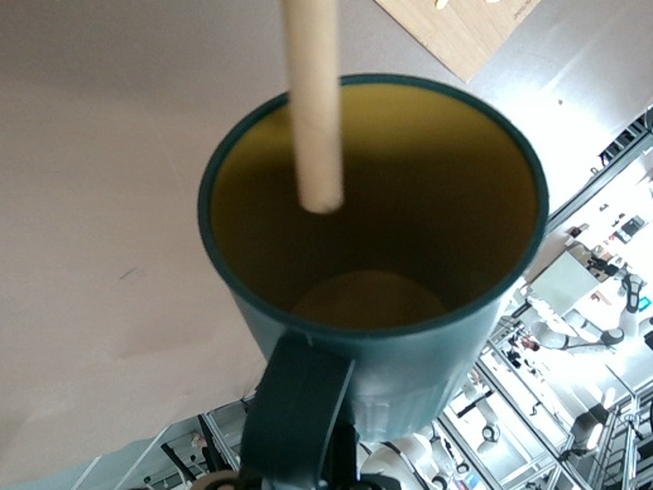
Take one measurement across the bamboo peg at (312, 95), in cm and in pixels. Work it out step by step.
True span: about 1.1 cm
Opposite edges: (290, 96), (340, 94)
Span in the image = sqrt((340 - 290)^2 + (96 - 94)^2) = 50 px
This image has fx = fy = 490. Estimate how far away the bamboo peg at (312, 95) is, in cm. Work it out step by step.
Distance = focal length * true span / span in the image = 490 * 1.1 / 50 = 10.8 cm
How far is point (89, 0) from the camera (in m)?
0.292
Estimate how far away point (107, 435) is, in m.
0.850
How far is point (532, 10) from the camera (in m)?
0.609
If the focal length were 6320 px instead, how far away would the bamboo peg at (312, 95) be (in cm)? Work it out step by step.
Distance = focal length * true span / span in the image = 6320 * 1.1 / 50 = 139.0 cm
